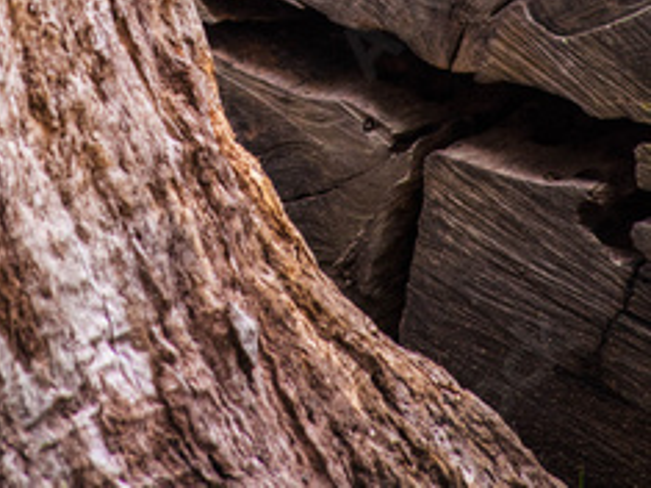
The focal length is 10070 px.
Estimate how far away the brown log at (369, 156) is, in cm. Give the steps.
Opposite edges: (209, 22), (462, 139)
True span ≈ 17.4 cm
Span in the image = √((462 - 209)² + (139 - 22)²) = 279 px
Distance = focal length × true span / span in the image = 10070 × 17.4 / 279 = 628.0 cm
